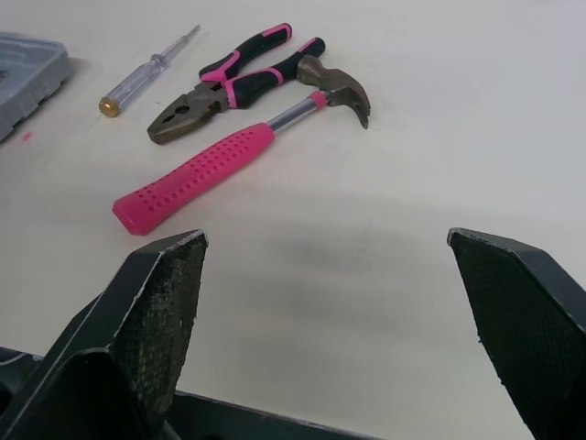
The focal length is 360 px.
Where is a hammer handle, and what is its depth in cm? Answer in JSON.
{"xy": [141, 210], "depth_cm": 18.4}
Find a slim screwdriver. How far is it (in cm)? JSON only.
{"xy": [116, 100], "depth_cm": 25.0}
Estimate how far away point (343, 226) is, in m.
0.19
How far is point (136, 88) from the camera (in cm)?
26.8
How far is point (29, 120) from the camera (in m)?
0.25
